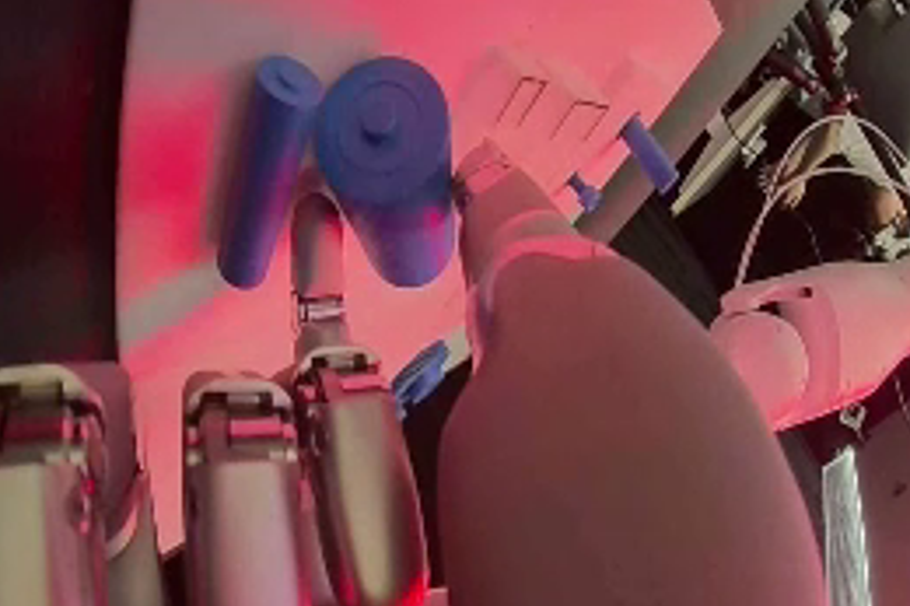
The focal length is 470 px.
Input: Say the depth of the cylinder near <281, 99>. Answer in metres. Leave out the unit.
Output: 0.085
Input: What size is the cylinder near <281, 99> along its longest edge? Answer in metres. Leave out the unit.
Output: 0.049
